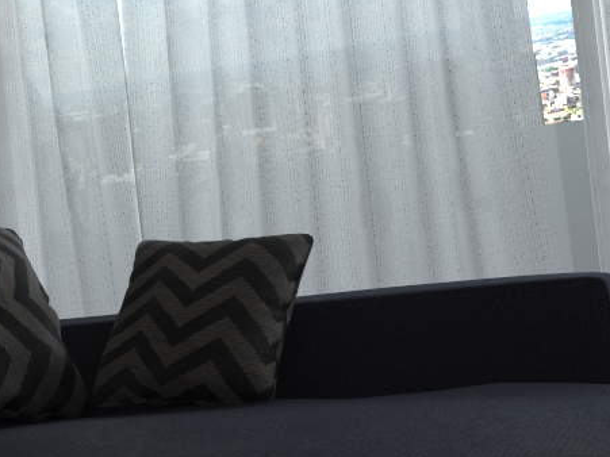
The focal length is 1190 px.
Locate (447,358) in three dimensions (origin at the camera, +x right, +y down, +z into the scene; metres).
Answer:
(0.27, 0.25, 2.31)

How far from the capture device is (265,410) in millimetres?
2041

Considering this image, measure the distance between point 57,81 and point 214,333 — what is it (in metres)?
1.30

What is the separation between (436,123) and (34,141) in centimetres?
115

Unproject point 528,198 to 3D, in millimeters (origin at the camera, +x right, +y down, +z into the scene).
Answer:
(541, -74, 2896)

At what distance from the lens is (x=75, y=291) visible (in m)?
3.37

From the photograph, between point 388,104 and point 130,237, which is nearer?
point 388,104

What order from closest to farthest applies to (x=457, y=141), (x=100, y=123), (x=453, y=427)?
1. (x=453, y=427)
2. (x=457, y=141)
3. (x=100, y=123)

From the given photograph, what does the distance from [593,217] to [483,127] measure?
13.7 inches

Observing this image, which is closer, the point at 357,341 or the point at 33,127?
the point at 357,341

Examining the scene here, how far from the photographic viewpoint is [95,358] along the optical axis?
101 inches

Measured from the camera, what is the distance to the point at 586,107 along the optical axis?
115 inches

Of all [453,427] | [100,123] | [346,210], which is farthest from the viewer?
[100,123]

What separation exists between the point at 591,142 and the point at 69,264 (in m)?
1.47

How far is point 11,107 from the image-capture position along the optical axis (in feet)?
11.3

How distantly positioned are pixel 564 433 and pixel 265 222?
1.57 m

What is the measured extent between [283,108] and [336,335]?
36.3 inches

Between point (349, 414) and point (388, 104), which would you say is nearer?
point (349, 414)

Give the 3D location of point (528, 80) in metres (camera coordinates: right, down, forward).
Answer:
(0.54, -0.36, 2.89)

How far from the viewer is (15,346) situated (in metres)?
2.40

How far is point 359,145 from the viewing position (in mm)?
3010

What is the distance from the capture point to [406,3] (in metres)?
2.99

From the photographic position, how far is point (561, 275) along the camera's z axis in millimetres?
2282
